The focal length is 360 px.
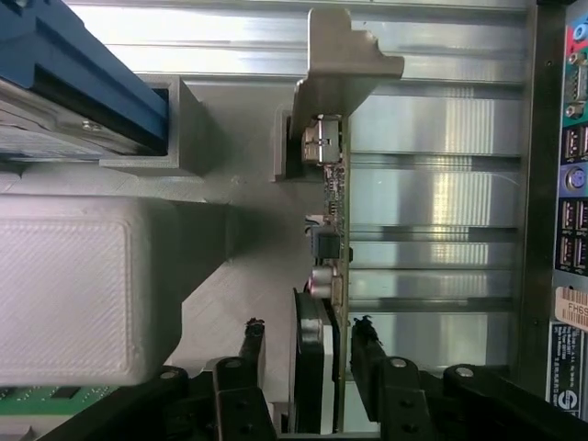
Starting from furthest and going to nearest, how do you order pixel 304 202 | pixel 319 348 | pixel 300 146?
pixel 304 202 → pixel 300 146 → pixel 319 348

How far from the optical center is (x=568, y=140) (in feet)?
0.574

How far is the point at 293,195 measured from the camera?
0.627 feet

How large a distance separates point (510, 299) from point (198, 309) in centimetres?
17.2

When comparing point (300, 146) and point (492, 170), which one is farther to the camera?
point (492, 170)

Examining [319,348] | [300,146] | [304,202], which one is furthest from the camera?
[304,202]

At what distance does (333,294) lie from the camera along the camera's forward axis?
12.7 cm

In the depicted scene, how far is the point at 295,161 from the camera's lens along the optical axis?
0.535 feet

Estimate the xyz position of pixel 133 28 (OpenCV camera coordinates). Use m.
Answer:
(-0.085, -0.104, 0.190)

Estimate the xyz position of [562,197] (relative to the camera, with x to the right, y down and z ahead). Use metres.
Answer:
(0.134, -0.014, 0.178)

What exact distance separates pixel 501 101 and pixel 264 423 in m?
0.201

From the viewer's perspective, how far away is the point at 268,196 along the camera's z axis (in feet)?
0.625

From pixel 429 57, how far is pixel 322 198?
96mm

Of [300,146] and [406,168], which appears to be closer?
[300,146]

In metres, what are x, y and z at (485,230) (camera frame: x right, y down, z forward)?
(0.107, 0.003, 0.199)

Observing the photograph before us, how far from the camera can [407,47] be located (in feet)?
0.634

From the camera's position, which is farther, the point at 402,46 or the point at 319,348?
the point at 402,46

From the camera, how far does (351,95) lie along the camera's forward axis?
0.085 meters

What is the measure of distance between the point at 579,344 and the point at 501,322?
0.036 metres

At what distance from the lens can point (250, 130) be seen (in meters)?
0.189

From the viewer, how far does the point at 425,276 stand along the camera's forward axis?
0.657 ft

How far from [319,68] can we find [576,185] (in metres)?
0.165

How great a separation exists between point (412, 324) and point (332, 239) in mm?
109
